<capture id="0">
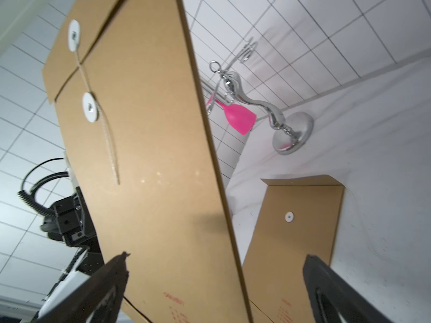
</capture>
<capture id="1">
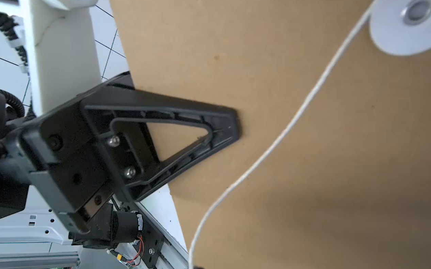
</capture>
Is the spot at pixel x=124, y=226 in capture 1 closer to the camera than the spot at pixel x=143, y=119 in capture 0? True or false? false
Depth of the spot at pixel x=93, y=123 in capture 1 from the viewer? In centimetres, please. 11.8 centimeters
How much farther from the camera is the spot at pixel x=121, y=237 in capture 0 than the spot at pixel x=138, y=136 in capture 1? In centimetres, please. 6.8 centimeters
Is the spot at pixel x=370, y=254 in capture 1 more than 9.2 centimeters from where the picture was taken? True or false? true
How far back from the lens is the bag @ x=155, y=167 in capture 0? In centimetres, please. 12.5 centimeters
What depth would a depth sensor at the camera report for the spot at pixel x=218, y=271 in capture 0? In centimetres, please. 11.9 centimeters
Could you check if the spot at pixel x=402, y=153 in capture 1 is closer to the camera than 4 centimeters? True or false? false
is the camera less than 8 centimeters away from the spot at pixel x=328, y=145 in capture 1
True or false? false
